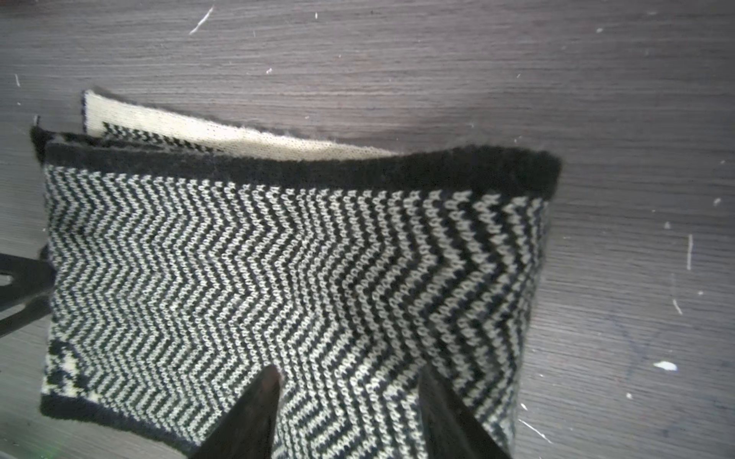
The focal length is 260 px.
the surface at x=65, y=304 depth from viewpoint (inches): 8.3
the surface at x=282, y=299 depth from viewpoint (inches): 6.0
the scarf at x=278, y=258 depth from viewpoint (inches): 5.9
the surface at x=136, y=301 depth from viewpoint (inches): 7.2
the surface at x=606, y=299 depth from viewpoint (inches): 5.4
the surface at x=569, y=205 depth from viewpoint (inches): 5.4
